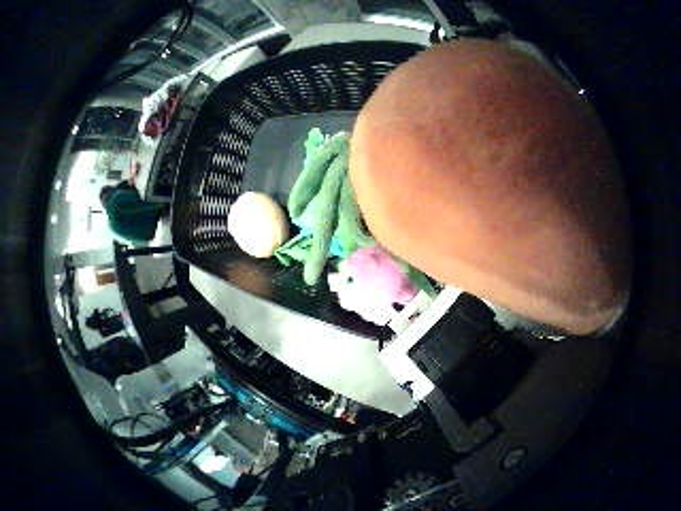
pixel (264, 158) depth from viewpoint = 27 cm
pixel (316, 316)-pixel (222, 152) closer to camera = pixel (316, 316)
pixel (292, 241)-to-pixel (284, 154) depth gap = 4 cm
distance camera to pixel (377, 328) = 12 cm
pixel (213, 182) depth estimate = 24 cm
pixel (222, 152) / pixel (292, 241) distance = 24 cm
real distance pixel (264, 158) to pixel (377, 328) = 33 cm
